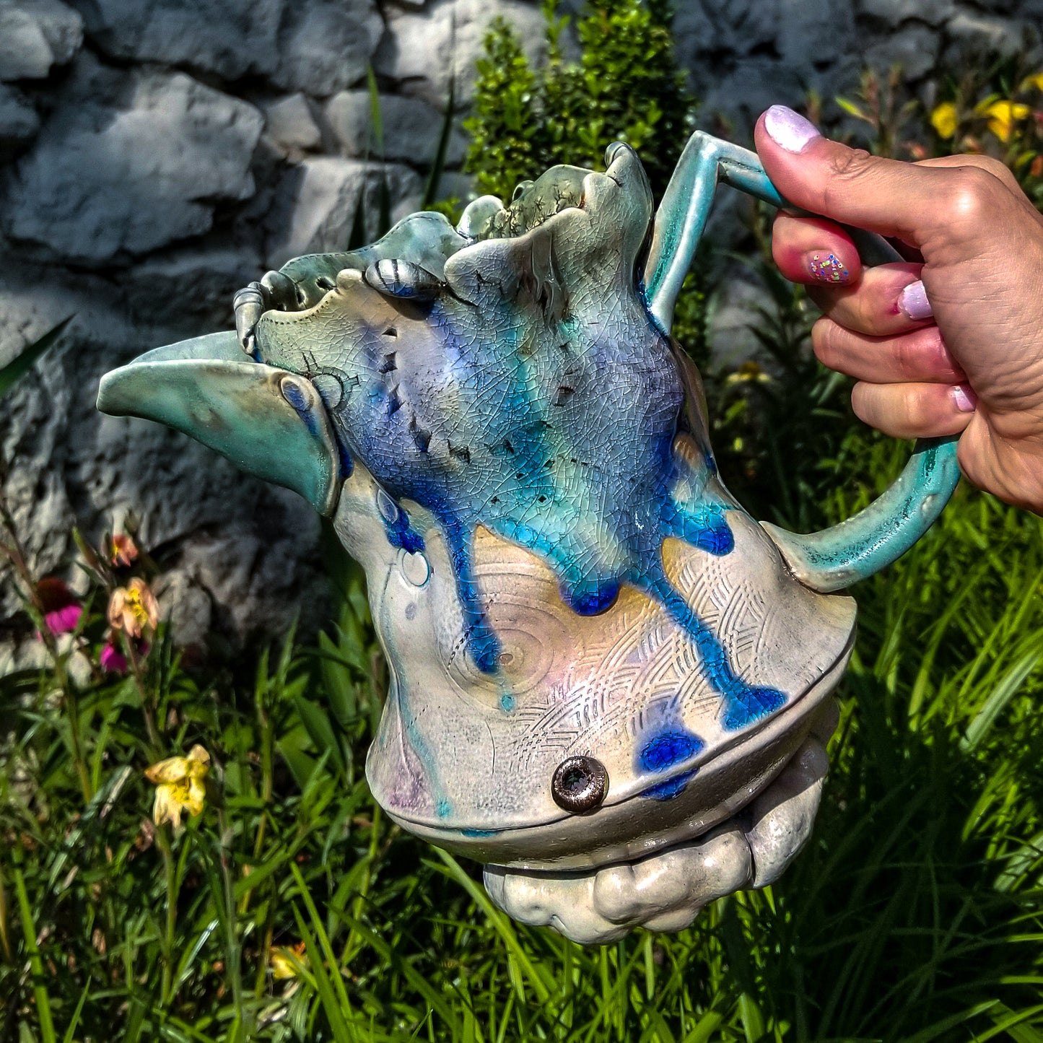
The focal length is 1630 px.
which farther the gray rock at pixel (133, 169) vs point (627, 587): the gray rock at pixel (133, 169)
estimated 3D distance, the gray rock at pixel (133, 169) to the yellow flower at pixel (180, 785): 61.7 cm
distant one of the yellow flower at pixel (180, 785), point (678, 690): the yellow flower at pixel (180, 785)
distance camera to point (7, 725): 136.1 cm
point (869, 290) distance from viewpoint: 79.8 cm
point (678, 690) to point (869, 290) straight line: 23.0 cm
